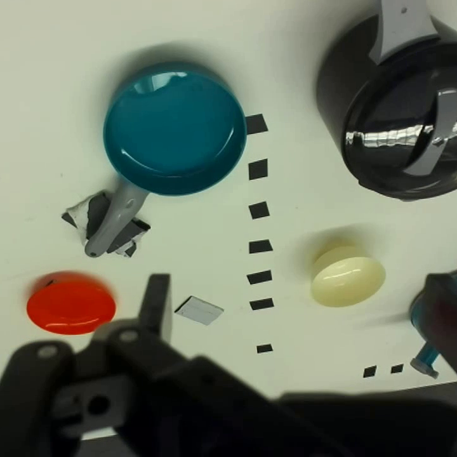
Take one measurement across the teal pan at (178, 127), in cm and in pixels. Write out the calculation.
Physical size ~ 9.8 cm
Edges: (113, 97), (173, 195)
Size in the image = sqrt((173 - 113)**2 + (195 - 97)**2) = 115 px
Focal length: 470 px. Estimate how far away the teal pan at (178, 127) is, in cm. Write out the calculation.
Depth = focal length * physical size / size in the image = 470 * 9.8 / 115 = 40.1 cm
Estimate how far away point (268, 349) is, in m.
0.64
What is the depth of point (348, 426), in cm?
8.8
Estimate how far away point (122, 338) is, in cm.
11.3
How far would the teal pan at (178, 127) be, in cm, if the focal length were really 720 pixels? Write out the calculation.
Depth = focal length * physical size / size in the image = 720 * 9.8 / 115 = 61.4 cm
